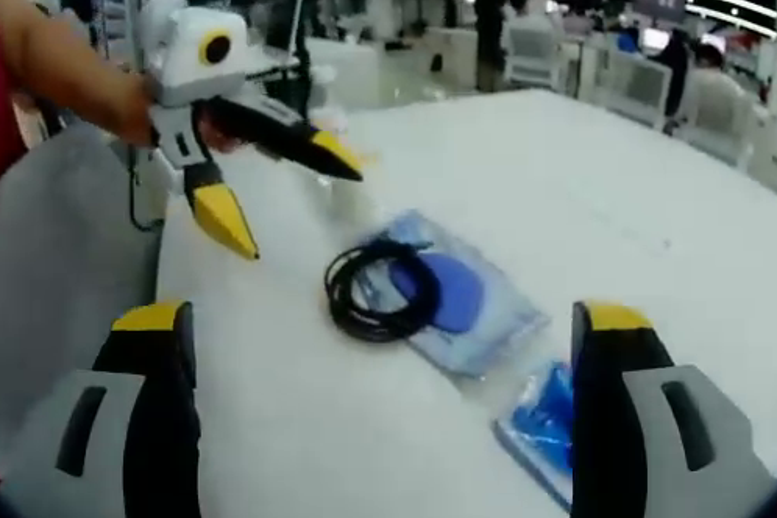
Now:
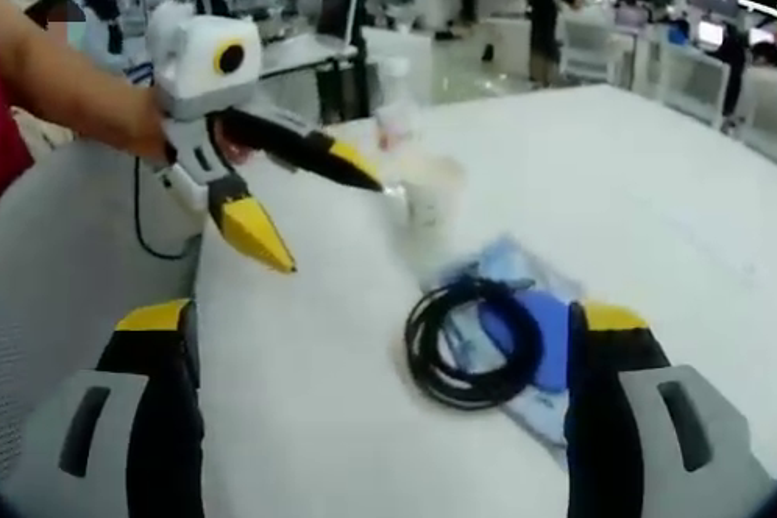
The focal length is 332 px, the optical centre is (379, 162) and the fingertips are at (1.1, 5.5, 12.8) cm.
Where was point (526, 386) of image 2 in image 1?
[427, 325]
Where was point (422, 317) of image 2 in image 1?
[340, 272]
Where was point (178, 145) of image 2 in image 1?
[162, 131]
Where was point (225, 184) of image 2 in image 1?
[200, 170]
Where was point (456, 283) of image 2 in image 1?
[369, 245]
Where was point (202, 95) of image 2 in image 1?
[188, 84]
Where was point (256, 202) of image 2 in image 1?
[227, 188]
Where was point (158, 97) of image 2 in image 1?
[148, 84]
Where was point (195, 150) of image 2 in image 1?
[177, 136]
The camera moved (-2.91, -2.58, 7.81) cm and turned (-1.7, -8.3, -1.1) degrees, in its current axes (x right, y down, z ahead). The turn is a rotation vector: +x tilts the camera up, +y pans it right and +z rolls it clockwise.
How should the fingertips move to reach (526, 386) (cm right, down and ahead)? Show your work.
In image 1: (427, 325)
Lens distortion: too large to triangulate
Depth by eye ≈ 18.3 cm
Right of the camera ≈ 10.7 cm
Down from the camera ≈ 16.3 cm
From the fingertips = (right, down, depth) − fingertips = (10.7, 16.3, 18.3) − (1.1, 5.5, 12.8) = (9.6, 10.8, 5.5) cm
If I closed now, would that point be between the fingertips? no
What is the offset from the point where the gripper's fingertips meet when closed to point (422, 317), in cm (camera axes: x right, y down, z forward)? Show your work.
In image 1: (340, 272)
Lens distortion: too large to triangulate
Depth by eye ≈ 24.8 cm
Right of the camera ≈ 3.5 cm
Down from the camera ≈ 12.6 cm
From the fingertips = (right, down, depth) − fingertips = (3.5, 12.6, 24.8) − (1.1, 5.5, 12.8) = (2.4, 7.1, 12.0) cm
If I closed now, would that point be between the fingertips? no
